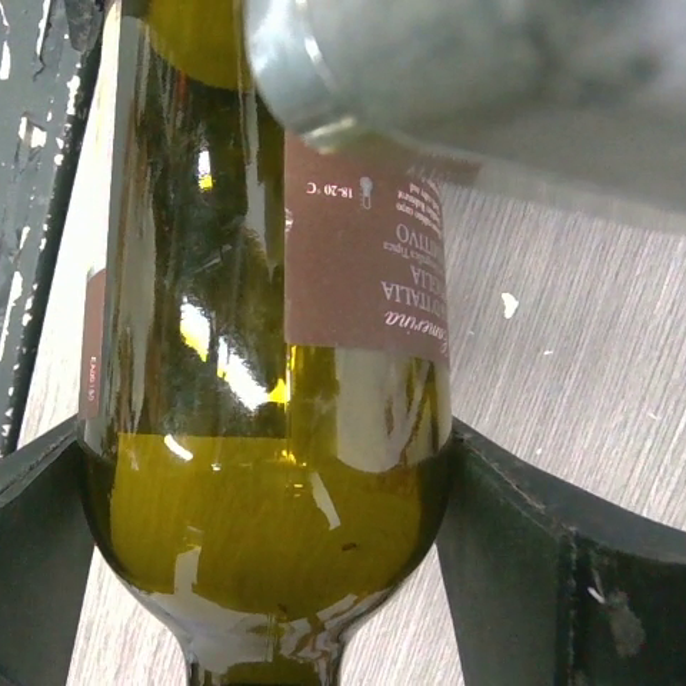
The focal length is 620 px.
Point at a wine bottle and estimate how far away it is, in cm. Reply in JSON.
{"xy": [269, 418], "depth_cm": 9.7}
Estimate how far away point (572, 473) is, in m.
0.276
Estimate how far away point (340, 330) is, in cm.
10.0
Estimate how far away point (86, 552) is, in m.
0.126
